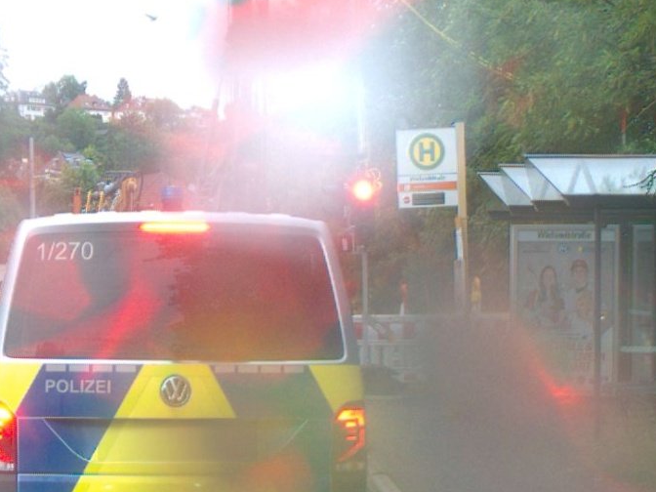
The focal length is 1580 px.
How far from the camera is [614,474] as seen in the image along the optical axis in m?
13.3

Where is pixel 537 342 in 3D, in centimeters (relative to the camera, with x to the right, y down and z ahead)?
(252, 112, 1953)

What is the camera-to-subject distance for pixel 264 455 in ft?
22.9

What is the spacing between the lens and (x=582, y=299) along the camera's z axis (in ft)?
64.2

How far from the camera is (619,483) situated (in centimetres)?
1282

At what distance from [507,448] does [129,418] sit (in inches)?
352

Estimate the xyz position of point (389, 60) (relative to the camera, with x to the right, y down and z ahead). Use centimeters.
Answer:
(132, -391, 3550)

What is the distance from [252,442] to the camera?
7.00 meters

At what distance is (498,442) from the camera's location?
16.1 metres

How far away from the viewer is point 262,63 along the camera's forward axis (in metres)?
58.3

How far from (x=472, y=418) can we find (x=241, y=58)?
40951mm

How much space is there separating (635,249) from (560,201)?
3.23m

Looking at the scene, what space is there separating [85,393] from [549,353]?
1316 centimetres

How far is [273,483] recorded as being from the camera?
22.9 feet

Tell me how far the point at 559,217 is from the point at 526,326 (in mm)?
1311

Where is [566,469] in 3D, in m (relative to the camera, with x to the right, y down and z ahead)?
(2.02, 1.81, 13.73)

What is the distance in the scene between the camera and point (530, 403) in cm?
2146
